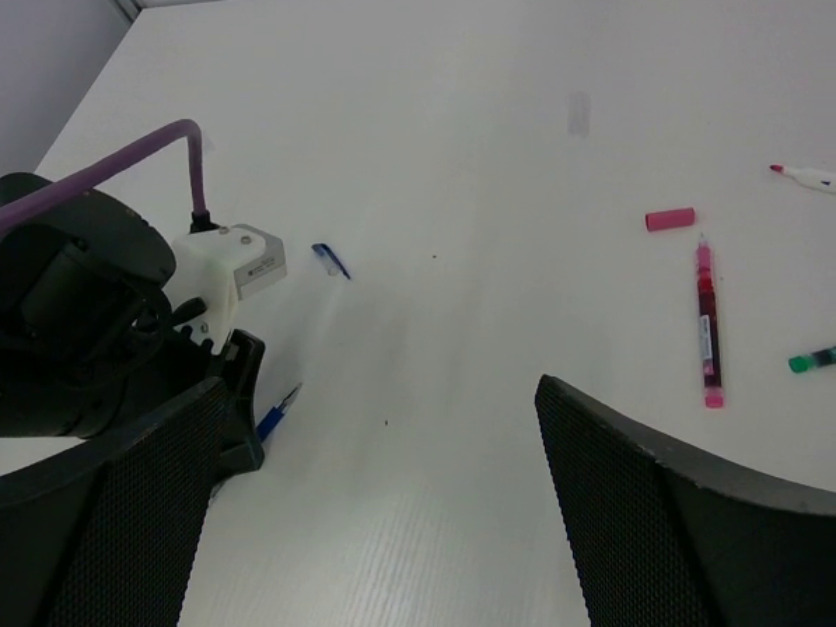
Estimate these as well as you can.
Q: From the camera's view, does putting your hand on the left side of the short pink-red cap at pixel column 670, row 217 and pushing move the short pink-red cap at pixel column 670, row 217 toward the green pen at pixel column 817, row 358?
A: yes
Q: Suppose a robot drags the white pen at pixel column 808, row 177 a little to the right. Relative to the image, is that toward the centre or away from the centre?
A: away from the centre
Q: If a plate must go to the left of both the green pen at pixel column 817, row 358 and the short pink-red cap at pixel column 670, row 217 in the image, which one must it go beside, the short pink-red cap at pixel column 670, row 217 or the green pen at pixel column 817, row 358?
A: the short pink-red cap
